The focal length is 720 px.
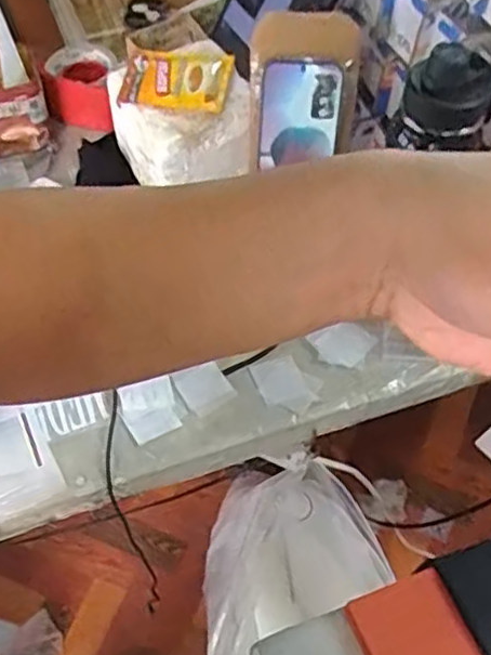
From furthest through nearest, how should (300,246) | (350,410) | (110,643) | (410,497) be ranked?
(410,497)
(110,643)
(350,410)
(300,246)

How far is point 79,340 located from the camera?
27.9 centimetres

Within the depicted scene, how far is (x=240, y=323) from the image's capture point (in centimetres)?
27.4

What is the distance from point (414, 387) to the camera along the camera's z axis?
2.430 feet

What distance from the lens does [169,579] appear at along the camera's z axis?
1.37 m

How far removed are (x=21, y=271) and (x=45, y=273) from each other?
0.44 inches

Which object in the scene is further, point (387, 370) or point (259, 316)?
point (387, 370)

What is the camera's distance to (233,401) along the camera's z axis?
2.371 ft

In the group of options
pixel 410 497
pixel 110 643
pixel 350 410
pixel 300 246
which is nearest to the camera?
pixel 300 246

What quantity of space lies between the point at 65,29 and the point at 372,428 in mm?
970

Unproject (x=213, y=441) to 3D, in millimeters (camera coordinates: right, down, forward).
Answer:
(-32, 113, 697)

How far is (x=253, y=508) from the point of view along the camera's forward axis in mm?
880

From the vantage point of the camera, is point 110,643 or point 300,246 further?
point 110,643

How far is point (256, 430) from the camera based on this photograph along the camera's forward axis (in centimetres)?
70.3

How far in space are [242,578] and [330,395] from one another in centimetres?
26.7

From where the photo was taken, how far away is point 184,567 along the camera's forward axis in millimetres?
1377

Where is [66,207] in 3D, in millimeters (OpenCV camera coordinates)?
(-68, -45, 279)

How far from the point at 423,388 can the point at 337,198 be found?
530mm

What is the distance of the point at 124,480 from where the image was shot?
0.67m

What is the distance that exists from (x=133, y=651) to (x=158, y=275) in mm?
1170

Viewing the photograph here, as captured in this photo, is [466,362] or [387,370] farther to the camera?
[387,370]

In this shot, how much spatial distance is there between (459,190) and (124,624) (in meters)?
1.32

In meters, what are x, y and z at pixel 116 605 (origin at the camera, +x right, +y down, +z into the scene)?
(-0.256, 0.549, 1.353)
